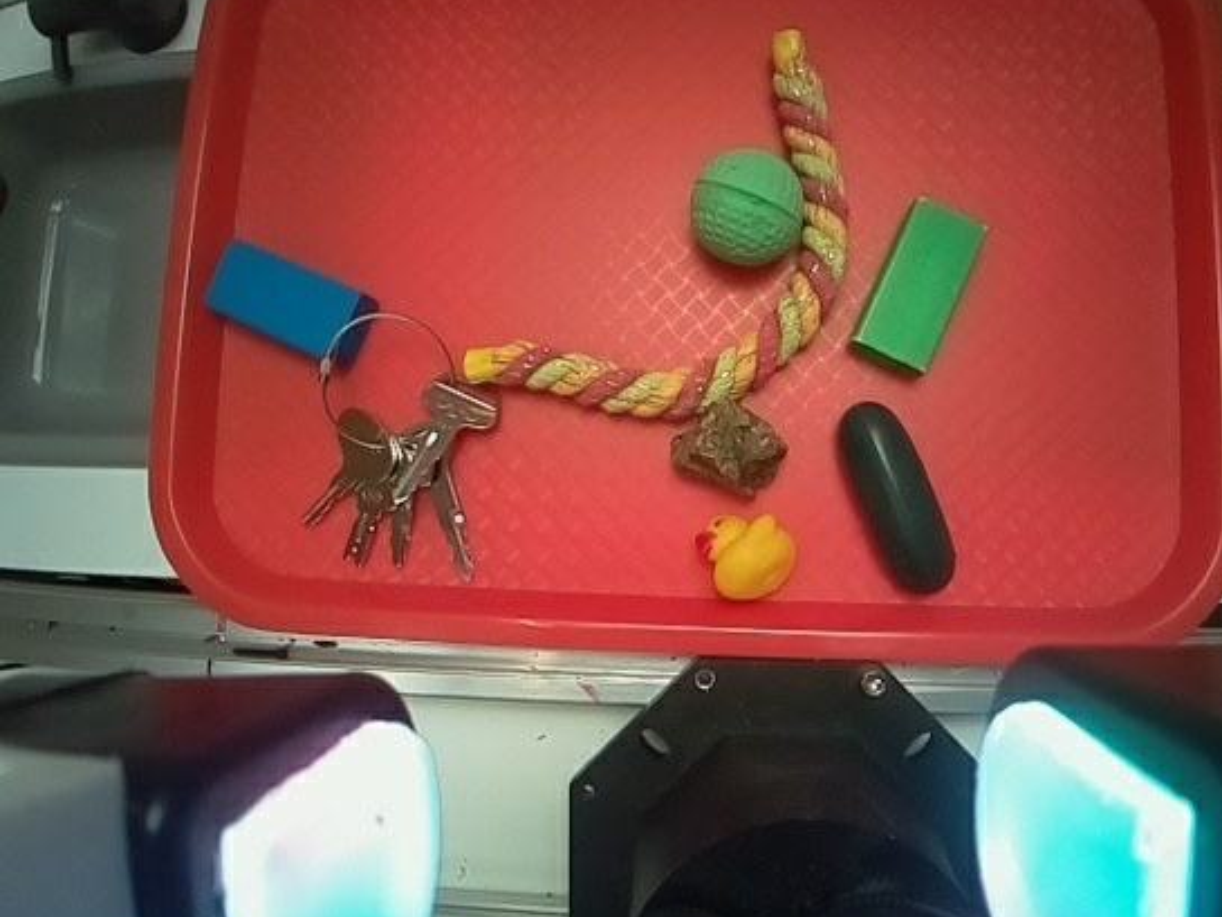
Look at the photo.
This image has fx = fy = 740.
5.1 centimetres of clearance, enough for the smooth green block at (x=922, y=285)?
Yep
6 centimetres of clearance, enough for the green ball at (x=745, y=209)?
Yep
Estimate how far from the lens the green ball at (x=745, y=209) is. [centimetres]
About 25.5 centimetres
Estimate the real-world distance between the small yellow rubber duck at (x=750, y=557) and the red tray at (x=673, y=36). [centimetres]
About 20.9 centimetres
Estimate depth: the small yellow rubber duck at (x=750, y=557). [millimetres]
About 264 millimetres
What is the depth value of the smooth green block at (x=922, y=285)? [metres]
About 0.273 metres
